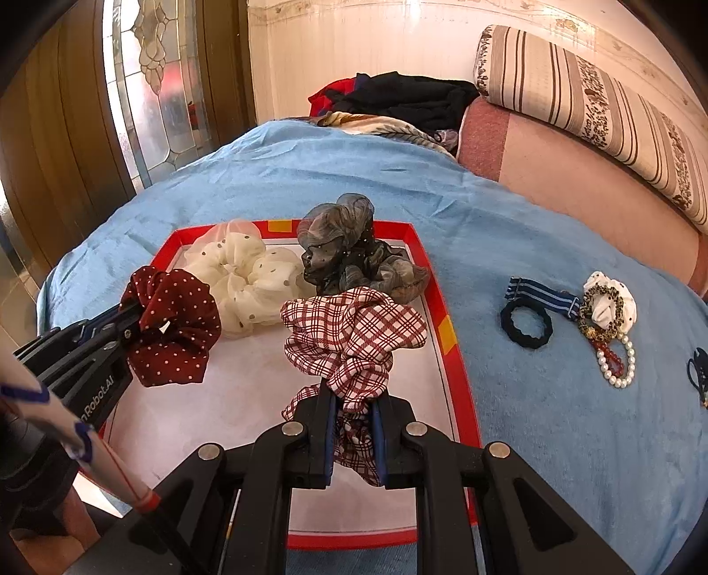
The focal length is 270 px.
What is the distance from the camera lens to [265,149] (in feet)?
1.667

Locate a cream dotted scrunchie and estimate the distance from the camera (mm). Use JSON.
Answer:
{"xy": [248, 279], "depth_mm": 200}

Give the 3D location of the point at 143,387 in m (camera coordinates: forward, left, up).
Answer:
(0.162, 0.163, -0.065)

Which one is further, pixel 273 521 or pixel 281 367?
pixel 281 367

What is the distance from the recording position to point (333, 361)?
10.8cm

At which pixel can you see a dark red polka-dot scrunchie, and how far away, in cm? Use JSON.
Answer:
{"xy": [173, 327], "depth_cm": 12.8}

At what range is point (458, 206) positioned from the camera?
338 millimetres

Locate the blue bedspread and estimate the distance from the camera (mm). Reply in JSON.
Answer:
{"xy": [531, 420], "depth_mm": 158}

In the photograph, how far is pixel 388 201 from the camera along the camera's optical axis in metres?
0.354

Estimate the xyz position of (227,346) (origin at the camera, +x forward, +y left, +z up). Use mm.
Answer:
(191, 93, -31)

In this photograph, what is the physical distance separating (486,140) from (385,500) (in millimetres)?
625

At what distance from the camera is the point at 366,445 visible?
0.311 feet

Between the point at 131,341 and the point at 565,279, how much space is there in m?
0.419

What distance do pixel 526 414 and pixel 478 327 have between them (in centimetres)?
8.8

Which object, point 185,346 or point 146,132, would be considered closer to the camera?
point 185,346

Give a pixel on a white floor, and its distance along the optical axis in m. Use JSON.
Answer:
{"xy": [419, 376], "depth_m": 0.183}

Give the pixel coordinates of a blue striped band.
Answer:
[540, 294]

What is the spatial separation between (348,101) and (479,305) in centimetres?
69.6

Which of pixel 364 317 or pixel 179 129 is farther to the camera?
pixel 179 129

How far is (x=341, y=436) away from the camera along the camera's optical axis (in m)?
0.099

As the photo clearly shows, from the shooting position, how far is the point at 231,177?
16.74 inches

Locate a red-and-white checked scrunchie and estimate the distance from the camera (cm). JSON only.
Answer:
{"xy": [354, 327], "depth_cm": 10.5}

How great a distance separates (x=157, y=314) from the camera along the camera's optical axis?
0.115 meters
